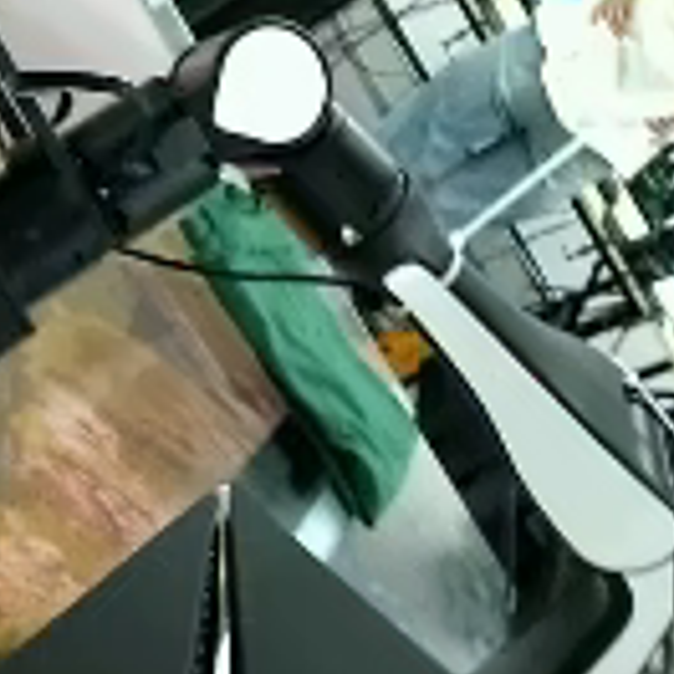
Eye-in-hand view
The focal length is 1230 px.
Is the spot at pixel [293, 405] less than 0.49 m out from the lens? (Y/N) N
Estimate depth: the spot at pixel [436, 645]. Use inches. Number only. 44.5
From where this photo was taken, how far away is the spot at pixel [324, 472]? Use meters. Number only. 1.090
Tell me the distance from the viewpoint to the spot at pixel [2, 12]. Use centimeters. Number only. 95.5
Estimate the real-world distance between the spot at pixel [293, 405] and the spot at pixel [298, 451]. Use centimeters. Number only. 4.0
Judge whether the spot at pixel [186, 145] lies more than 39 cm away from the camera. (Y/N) Y
